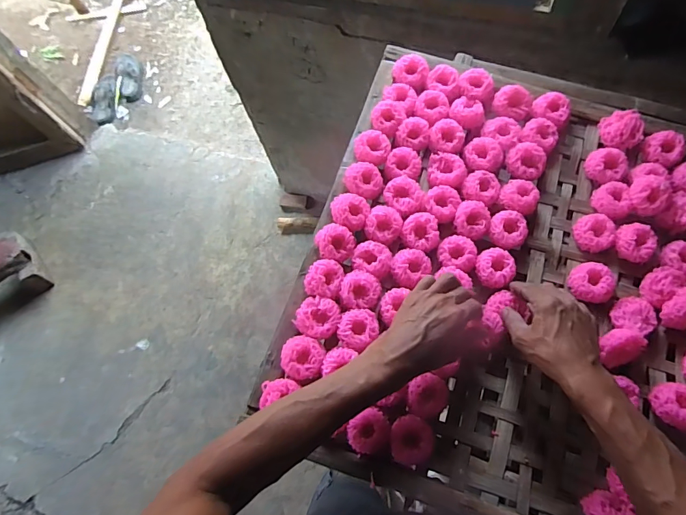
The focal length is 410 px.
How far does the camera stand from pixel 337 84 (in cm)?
115.2

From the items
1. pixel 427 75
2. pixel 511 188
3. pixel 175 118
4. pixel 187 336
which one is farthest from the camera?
pixel 175 118

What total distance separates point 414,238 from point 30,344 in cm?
163.9

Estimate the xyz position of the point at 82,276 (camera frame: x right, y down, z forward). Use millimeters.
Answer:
(-970, 80, 1659)

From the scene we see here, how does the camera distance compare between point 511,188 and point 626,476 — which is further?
point 511,188

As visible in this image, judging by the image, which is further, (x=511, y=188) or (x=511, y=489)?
(x=511, y=188)

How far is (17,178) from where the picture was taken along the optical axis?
1850 millimetres

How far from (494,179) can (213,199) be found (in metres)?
1.331

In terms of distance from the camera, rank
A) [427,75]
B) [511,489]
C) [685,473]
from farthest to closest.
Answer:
[427,75], [511,489], [685,473]

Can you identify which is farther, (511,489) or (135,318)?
(135,318)

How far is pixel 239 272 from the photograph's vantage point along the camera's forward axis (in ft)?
5.112

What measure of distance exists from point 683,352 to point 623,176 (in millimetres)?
247

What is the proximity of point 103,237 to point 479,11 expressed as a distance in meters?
1.551

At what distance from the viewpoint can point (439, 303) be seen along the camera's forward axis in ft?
1.446

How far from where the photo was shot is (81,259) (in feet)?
5.626

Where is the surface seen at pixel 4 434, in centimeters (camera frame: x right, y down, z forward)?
(-112.4, 59.7, 146.4)

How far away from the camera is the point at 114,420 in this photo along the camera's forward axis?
1465 mm

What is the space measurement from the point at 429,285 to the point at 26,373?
1.674 metres

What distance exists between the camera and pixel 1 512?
1.400 meters

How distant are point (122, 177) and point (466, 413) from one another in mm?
1734

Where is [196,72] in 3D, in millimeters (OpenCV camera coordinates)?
(-613, -781, 1886)

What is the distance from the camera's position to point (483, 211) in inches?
21.88

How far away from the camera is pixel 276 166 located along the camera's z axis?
1544 mm
